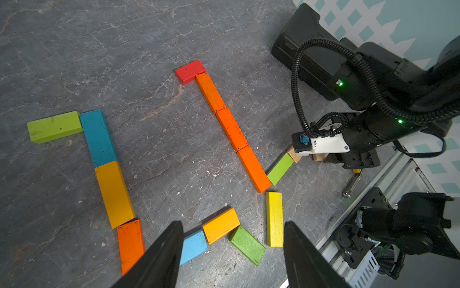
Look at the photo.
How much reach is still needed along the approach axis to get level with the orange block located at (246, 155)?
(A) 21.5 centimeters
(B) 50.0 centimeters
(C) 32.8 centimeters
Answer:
(A) 21.5 centimeters
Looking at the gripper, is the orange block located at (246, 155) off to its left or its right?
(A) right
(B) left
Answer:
(A) right
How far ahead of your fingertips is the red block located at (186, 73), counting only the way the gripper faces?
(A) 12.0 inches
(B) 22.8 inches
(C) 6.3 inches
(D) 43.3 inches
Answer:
(A) 12.0 inches
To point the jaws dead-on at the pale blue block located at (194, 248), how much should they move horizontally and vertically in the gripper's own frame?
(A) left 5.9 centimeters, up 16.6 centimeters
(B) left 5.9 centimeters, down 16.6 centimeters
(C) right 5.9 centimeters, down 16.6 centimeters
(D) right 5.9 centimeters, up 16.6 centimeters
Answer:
(B) left 5.9 centimeters, down 16.6 centimeters
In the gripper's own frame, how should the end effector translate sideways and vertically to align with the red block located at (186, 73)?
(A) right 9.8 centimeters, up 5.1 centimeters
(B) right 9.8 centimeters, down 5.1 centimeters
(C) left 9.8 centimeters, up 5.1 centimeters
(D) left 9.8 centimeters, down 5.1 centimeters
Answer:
(C) left 9.8 centimeters, up 5.1 centimeters
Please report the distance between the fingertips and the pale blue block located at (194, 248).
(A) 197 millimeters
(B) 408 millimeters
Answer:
(A) 197 millimeters
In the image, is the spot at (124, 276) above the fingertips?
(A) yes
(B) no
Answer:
(B) no
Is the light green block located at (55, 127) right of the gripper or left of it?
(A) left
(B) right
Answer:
(A) left
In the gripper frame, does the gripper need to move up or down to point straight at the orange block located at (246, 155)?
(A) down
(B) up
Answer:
(A) down
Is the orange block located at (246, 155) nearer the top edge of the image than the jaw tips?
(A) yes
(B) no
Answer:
(A) yes
